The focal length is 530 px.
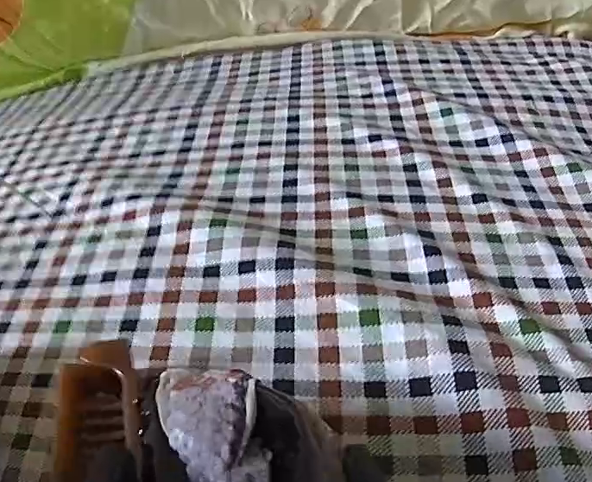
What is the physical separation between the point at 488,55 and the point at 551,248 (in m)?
0.188

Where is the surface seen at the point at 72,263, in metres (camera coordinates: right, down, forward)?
(-0.091, 0.008, 0.204)

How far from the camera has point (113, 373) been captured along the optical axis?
0.470 feet

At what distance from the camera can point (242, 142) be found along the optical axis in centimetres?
26.7

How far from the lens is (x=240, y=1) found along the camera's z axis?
1.131ft

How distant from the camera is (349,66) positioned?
328 mm

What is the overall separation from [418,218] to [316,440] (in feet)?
0.407

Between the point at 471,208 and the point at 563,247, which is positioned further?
the point at 471,208

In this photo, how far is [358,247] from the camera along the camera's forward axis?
0.200m

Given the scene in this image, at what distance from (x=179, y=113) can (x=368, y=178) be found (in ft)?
0.410

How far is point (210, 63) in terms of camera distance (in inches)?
14.00

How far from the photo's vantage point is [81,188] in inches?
9.76

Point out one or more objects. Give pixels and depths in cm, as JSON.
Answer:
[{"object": "brown comb", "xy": [88, 417], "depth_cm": 13.3}, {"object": "checked cloth", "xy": [528, 288], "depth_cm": 17.8}]

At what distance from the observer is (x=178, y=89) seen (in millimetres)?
330

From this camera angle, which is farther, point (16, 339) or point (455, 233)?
point (455, 233)

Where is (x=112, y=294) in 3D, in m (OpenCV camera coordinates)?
(-0.068, 0.019, 0.188)

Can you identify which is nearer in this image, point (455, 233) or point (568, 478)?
point (568, 478)

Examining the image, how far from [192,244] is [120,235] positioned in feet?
0.116
